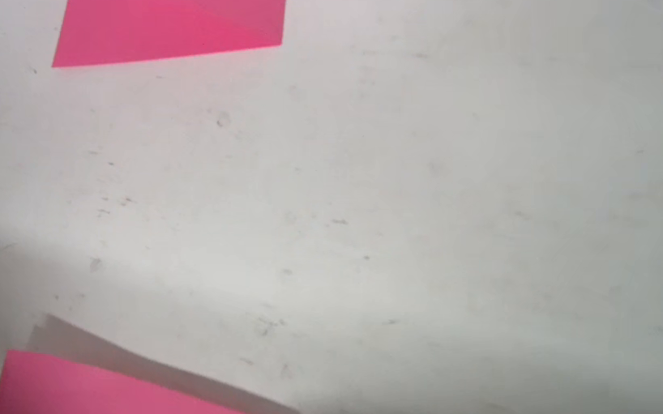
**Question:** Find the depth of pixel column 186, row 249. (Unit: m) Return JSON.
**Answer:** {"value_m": 0.133}

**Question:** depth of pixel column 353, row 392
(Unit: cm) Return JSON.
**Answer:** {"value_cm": 11.7}

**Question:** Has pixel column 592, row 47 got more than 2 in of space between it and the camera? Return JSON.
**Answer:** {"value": true}

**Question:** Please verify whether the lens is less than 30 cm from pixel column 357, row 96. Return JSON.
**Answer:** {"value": true}

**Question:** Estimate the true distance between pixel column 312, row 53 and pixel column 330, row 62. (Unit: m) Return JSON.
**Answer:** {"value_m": 0.006}

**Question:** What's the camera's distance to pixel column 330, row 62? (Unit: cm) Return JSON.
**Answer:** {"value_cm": 14.1}

